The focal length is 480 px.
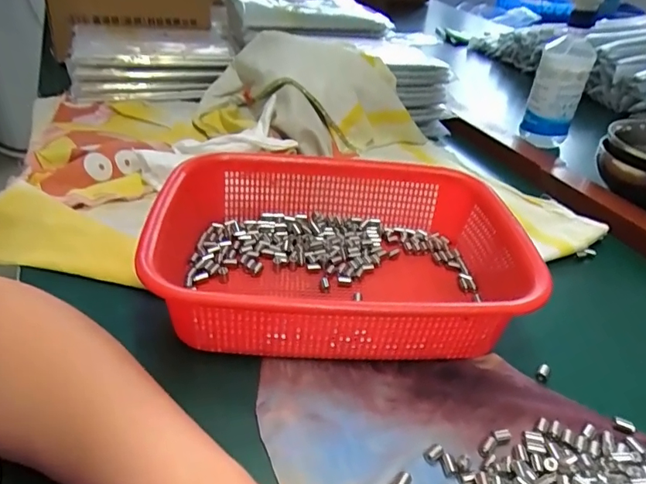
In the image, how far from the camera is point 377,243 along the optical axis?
459 millimetres

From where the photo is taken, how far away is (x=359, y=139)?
638mm

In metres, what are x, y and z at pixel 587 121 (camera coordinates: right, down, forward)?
(0.528, -0.241, 0.961)

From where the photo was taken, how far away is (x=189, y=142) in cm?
56.0

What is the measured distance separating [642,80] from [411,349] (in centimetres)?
80.9

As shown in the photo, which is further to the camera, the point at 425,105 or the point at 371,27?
the point at 371,27

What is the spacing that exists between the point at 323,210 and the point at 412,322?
0.663ft

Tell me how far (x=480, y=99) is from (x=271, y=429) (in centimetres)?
119.0

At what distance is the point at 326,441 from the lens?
295mm

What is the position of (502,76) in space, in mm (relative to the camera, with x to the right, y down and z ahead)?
(416, -383, 1116)

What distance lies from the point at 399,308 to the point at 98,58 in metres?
0.60

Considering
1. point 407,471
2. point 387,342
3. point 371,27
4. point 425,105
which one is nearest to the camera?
point 407,471

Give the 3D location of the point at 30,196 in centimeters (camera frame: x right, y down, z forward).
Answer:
(-27.2, -4.2, 44.7)

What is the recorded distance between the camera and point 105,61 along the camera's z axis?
2.216ft

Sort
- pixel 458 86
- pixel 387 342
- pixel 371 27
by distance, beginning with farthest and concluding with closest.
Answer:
pixel 458 86, pixel 371 27, pixel 387 342

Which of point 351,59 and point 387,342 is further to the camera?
point 351,59

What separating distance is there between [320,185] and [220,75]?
40.0cm

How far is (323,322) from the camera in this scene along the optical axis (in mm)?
310

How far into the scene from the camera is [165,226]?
41.5cm

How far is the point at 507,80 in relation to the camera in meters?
1.11

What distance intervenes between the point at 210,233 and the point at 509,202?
34.6 centimetres

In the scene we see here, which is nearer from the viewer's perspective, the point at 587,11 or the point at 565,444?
the point at 565,444

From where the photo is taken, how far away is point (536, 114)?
696 mm
